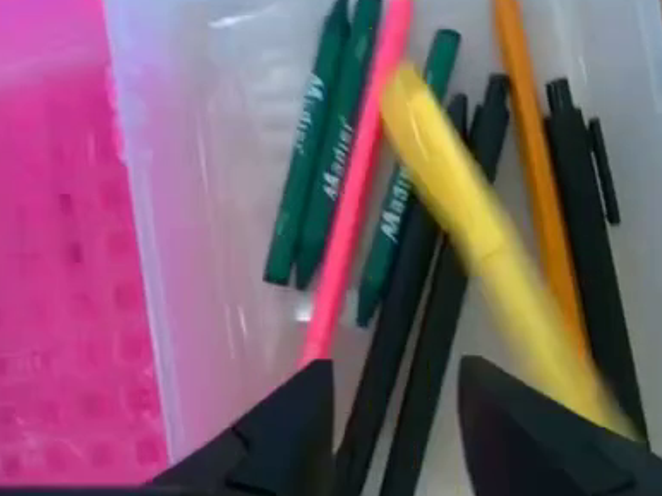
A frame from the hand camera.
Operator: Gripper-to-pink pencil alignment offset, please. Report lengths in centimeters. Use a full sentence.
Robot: Before approaching the pink pencil, the arm must first move 0.5 cm to the right and 7.8 cm up.
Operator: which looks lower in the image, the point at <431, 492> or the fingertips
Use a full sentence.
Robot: In the image, the point at <431, 492> appears lower than the fingertips.
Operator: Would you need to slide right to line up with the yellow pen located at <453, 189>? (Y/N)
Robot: Y.
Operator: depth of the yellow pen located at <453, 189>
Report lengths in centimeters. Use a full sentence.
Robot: The depth of the yellow pen located at <453, 189> is 14.6 cm.
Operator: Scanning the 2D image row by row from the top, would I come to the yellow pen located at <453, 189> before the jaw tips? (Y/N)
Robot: Y.
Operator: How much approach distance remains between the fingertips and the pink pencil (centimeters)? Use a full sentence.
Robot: The along-axis distance from the fingertips to the pink pencil works out to 8.3 cm.
